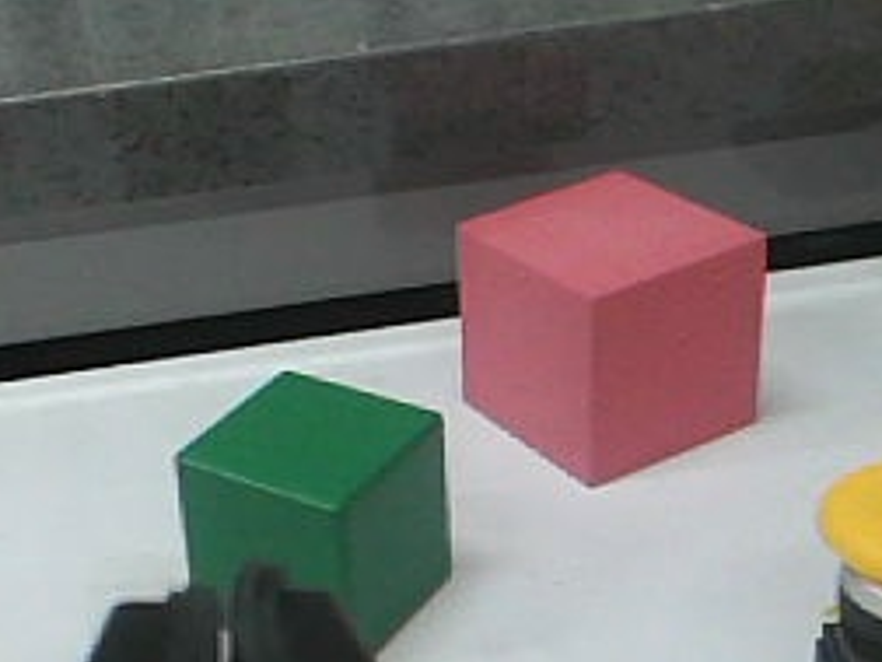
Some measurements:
### 1.6 inches: is the red cube at pixel (610, 292) wider than that?
A: No
B: Yes
B

### Estimate how far from the lens the green cube at pixel (313, 478) is.
A: 30.6 inches
B: 15.7 inches
C: 8.1 inches
B

### Could you estimate how far the red cube at pixel (610, 292) is from the camera?
A: 17.5 inches
B: 32.0 inches
A

